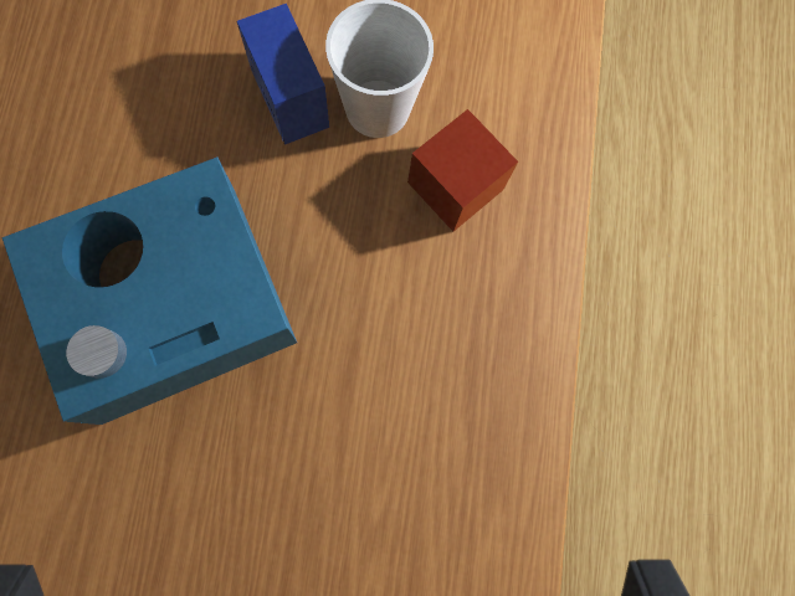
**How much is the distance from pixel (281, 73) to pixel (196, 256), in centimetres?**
around 13.6 cm

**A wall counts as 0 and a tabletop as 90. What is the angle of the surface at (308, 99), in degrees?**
around 0 degrees

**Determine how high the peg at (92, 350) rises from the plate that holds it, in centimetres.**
around 1.4 cm

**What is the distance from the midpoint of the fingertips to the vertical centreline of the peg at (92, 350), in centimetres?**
around 17.3 cm

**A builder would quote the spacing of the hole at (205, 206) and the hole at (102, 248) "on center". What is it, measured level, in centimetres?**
around 6.8 cm

